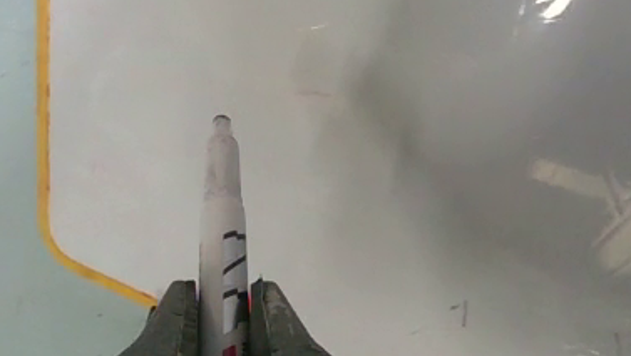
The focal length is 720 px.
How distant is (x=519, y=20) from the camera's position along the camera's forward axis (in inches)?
8.16

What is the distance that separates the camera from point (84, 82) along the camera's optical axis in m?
0.277

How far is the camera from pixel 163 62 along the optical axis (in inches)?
10.17

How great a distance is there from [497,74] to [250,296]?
0.373 ft

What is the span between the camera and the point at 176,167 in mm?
270

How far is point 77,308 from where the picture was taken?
327 millimetres

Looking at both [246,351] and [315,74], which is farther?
[315,74]

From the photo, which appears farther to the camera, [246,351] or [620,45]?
[620,45]

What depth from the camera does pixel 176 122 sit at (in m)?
0.264

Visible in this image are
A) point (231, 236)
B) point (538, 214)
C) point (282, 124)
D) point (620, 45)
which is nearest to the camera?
point (231, 236)

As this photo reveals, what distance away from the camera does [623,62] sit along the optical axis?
0.200m

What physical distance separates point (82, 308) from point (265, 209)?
0.406 ft

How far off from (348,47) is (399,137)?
0.106 feet

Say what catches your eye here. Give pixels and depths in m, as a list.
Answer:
- marker [225,213]: 0.148 m

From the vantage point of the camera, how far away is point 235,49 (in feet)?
0.803

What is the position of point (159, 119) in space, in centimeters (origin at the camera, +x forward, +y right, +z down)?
(26.7, -5.9, -2.2)

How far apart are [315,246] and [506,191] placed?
0.226 ft

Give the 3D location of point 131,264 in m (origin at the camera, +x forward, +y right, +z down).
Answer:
(0.297, -0.079, 0.037)
